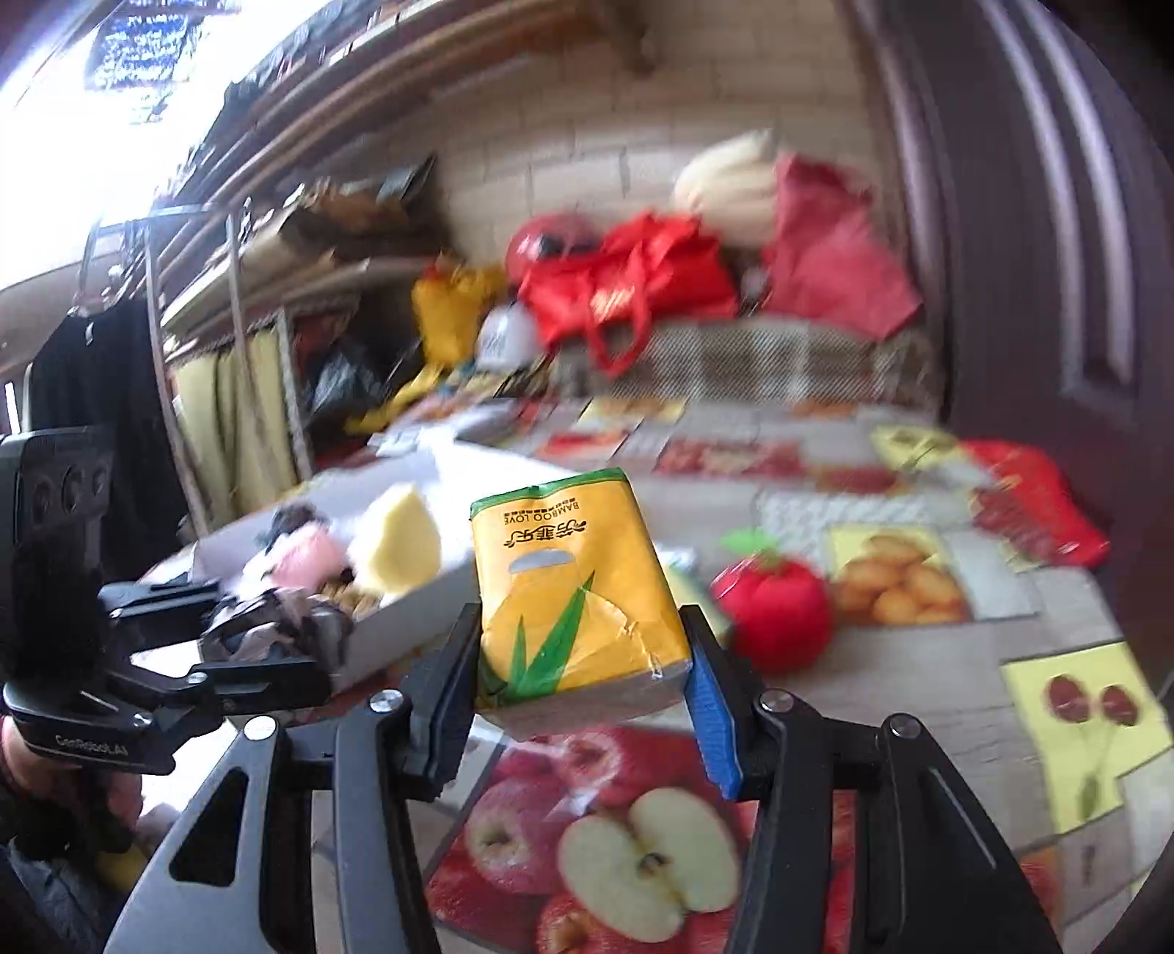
For a 10 cm opening, is the yellow tissue pack at pixel column 580, row 621 narrow enough? (Y/N)
Answer:
Y
ok so the yellow tissue pack at pixel column 580, row 621 and the sponge at pixel column 393, row 551, which one is further away from the camera in this shot
Answer:
sponge
